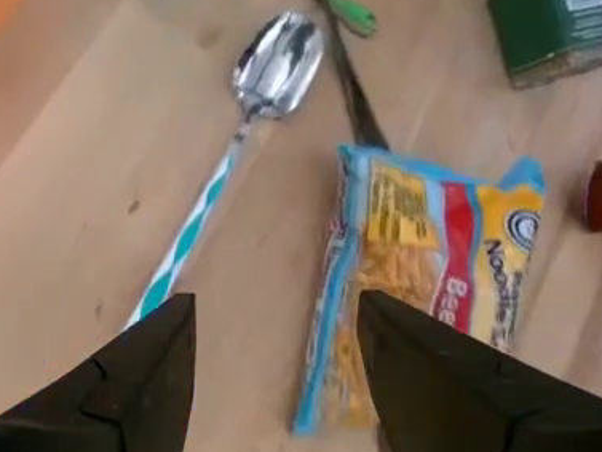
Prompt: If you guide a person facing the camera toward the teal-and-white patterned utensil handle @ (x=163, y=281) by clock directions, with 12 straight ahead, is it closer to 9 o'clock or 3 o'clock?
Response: 3 o'clock

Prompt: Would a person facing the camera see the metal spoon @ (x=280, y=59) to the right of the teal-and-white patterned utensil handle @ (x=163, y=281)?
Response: no

